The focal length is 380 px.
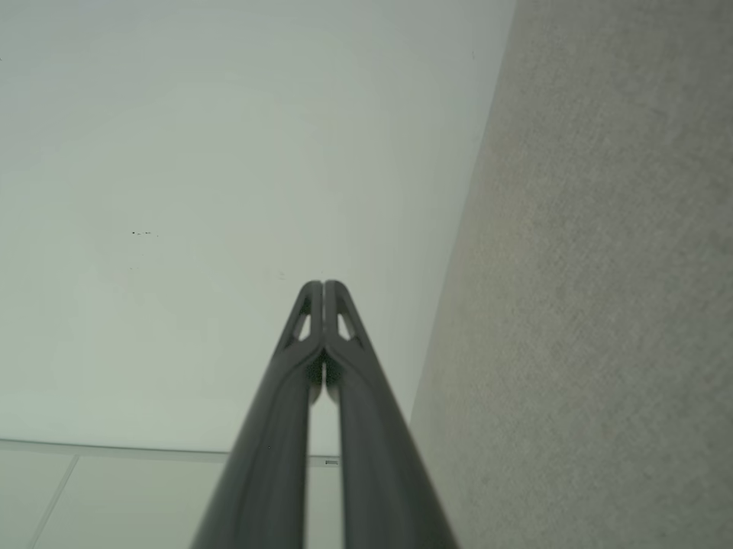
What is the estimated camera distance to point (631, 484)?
0.595ft

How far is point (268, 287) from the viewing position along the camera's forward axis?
2.346ft

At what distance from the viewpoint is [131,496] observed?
83.9cm

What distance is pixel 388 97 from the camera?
1.706ft

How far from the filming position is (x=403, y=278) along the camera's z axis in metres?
0.716

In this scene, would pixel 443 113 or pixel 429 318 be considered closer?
pixel 443 113

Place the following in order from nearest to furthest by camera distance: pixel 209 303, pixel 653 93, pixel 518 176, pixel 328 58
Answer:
1. pixel 653 93
2. pixel 518 176
3. pixel 328 58
4. pixel 209 303

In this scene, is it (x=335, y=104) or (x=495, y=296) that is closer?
(x=495, y=296)

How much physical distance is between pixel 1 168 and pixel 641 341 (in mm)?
848

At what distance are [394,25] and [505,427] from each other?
0.470 metres

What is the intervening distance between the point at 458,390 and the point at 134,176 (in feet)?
1.892

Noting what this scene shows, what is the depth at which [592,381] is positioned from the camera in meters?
0.208

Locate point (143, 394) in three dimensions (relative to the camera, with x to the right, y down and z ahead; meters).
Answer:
(-0.584, 0.316, 0.909)

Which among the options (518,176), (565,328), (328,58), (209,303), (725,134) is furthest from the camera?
(209,303)

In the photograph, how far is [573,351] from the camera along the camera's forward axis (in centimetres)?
22.3

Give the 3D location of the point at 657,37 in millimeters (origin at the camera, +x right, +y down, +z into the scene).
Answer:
(126, -103, 168)

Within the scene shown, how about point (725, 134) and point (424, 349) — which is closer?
point (725, 134)

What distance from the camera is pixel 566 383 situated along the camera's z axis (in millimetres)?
229

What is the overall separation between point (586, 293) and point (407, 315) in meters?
0.552

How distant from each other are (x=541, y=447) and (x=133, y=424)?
111.4 centimetres

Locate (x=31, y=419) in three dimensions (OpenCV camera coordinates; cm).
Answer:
(-98.6, 43.3, 96.5)

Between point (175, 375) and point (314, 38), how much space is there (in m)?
0.795

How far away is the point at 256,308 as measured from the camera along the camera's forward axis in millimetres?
749
